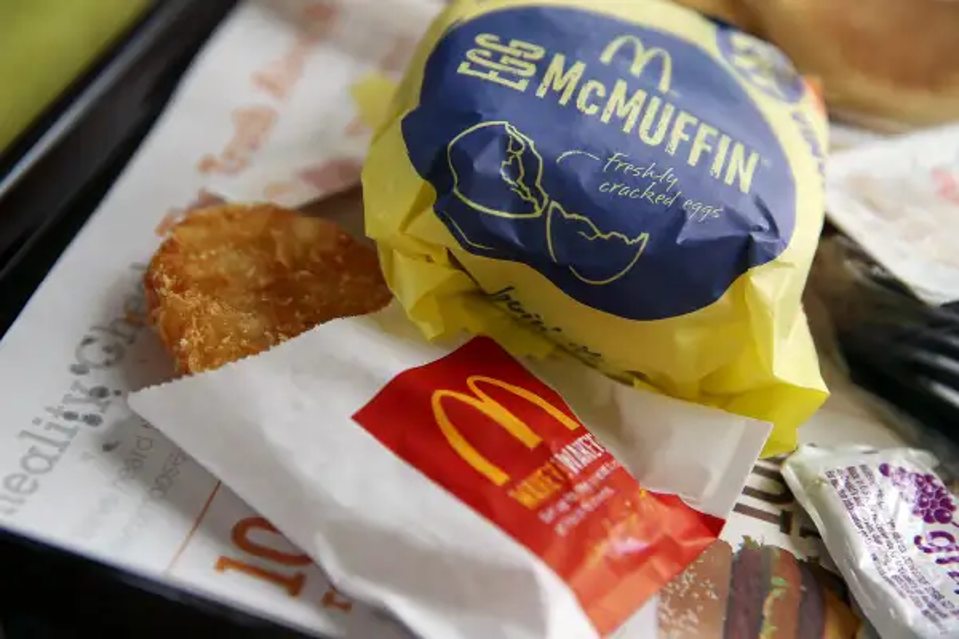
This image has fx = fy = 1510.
Operator: The fried hash brown patty is how far from the camera? (in cm)
Robot: The fried hash brown patty sits about 38.7 cm away.
